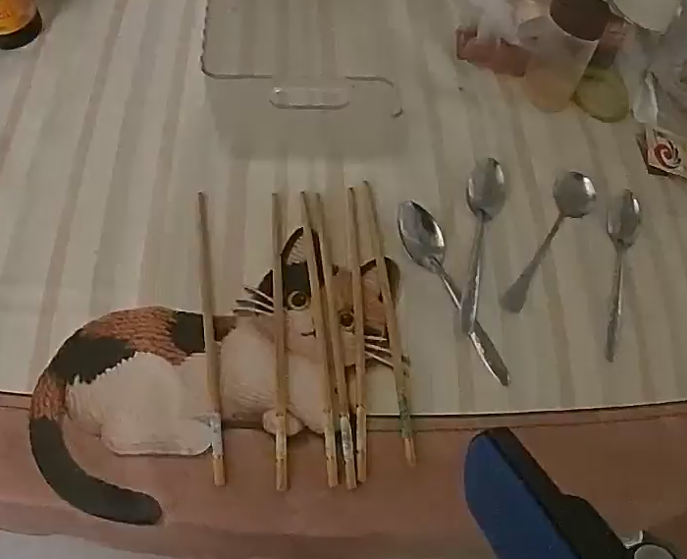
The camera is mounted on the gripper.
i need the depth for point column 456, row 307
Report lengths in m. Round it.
0.46 m
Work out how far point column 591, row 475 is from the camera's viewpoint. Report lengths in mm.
416 mm
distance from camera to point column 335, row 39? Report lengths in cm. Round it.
57 cm
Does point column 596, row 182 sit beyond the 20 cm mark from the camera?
Yes
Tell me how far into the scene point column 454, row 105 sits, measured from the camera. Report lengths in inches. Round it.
22 in
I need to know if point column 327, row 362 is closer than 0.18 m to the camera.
No
